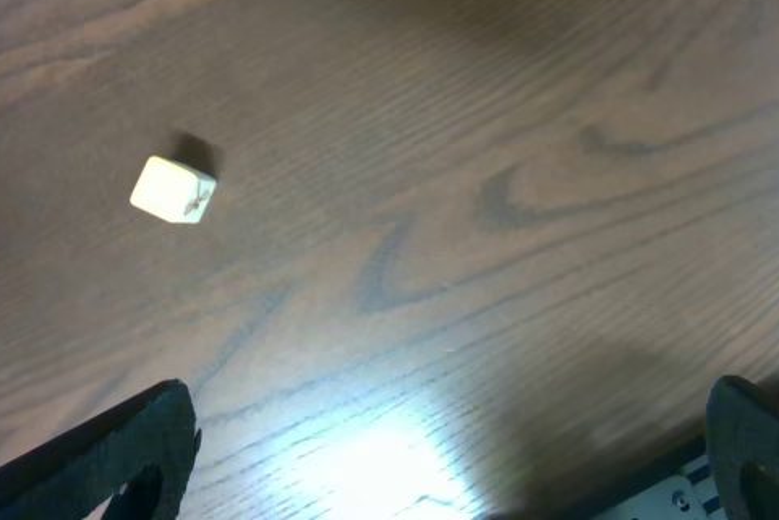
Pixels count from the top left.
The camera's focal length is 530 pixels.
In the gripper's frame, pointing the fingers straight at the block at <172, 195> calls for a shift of 15.4cm to the left and 3.6cm down.
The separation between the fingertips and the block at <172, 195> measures 25.9cm.
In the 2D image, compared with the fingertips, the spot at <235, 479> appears lower.
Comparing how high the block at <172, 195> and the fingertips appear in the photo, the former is higher.
